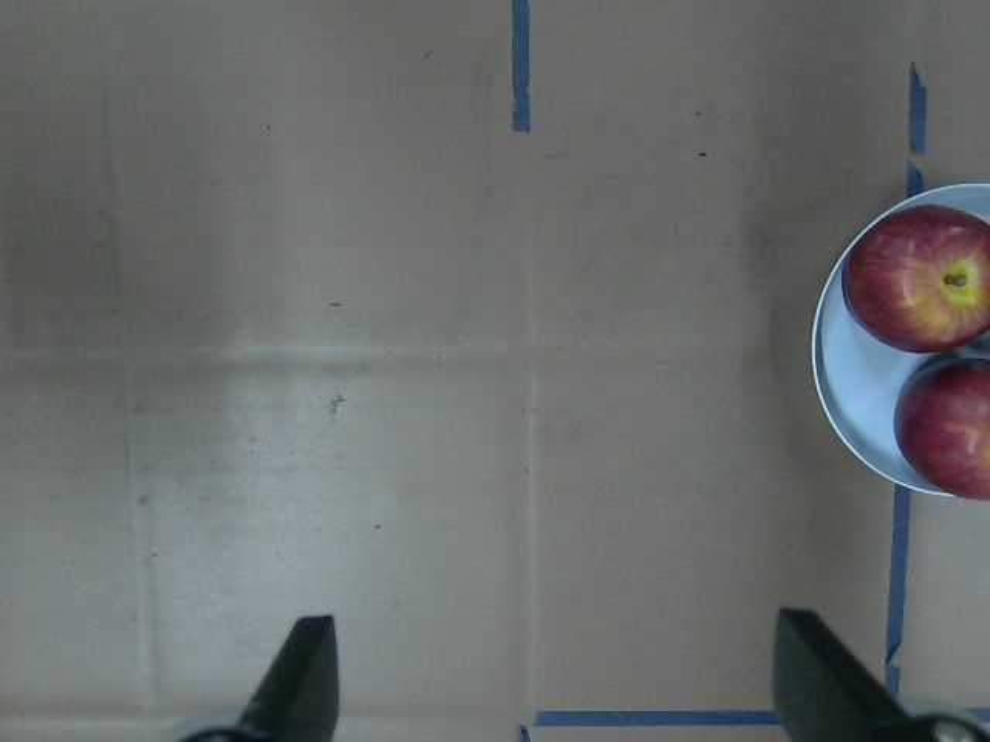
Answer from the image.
<question>Along the tool's pointing axis, how far past the tip is the plate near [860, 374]?
A) 20.8 in
B) 10.7 in
C) 40.6 in</question>
<answer>B</answer>
<question>fingers to the apple near [916, 274] how far
A) 6.5 in
B) 11.8 in</question>
<answer>B</answer>
<question>how much do we translate the arm in the plane perpendicular to the gripper's axis to target the plate
A) 7.9 in right / 1.1 in down
B) 7.9 in left / 1.1 in down
C) 7.9 in left / 1.1 in up
D) 7.9 in right / 1.1 in up</question>
<answer>D</answer>
